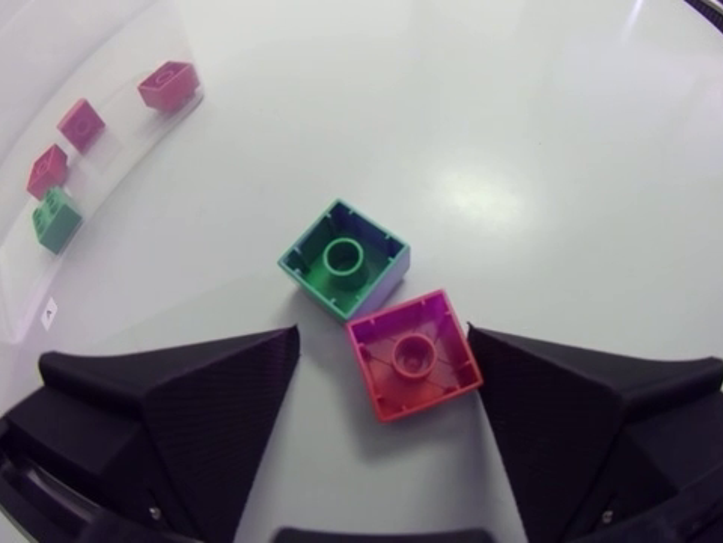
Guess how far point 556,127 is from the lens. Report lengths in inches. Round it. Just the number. 6
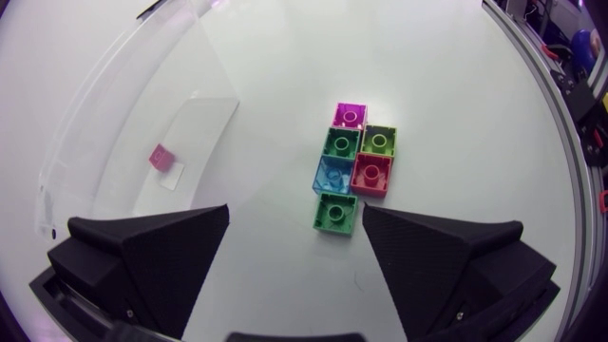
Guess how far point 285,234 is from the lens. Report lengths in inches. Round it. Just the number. 8
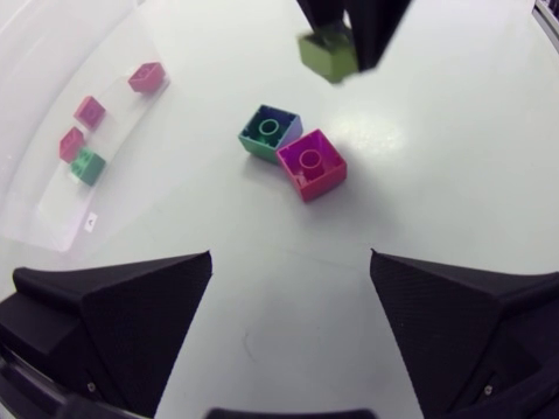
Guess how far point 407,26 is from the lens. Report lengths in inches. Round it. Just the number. 8
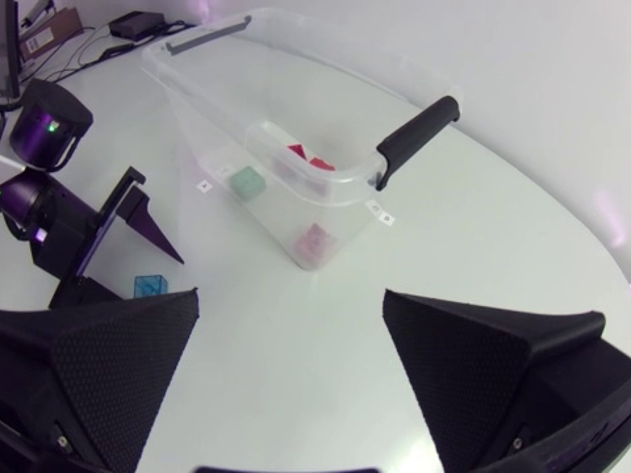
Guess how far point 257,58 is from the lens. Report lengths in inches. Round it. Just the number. 14
